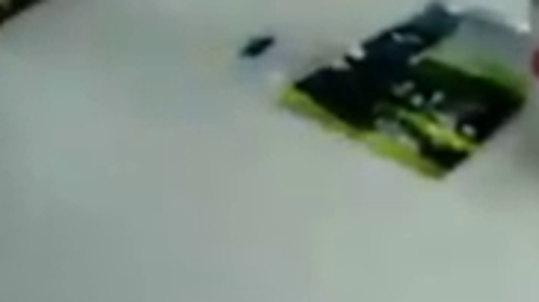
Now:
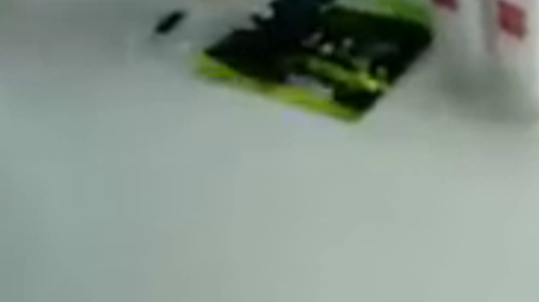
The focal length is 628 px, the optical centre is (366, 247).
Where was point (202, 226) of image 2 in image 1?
[277, 260]
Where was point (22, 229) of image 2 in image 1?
[88, 232]
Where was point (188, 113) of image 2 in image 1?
[270, 144]
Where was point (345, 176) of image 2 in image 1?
[424, 232]
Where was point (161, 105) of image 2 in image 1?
[244, 130]
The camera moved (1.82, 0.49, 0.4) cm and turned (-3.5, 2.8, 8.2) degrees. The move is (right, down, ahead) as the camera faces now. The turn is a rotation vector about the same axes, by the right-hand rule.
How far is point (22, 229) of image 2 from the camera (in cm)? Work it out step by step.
In image 1: (88, 232)
Lens distortion: too large to triangulate
Depth ≈ 27.7 cm
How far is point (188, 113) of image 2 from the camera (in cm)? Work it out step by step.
In image 1: (270, 144)
Lens distortion: too large to triangulate
Depth ≈ 30.9 cm
